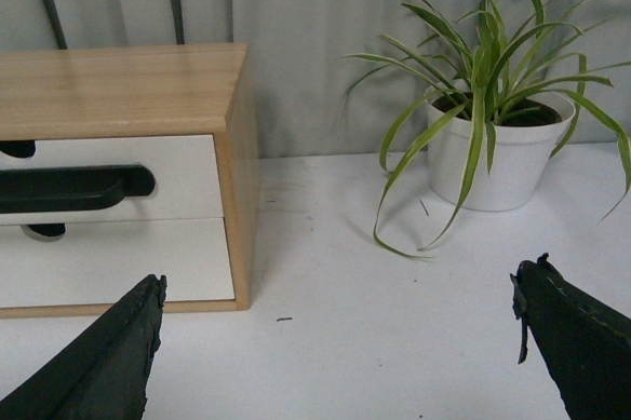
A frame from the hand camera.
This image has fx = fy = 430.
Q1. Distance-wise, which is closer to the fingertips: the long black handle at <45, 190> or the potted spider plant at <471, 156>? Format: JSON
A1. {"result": "long black handle"}

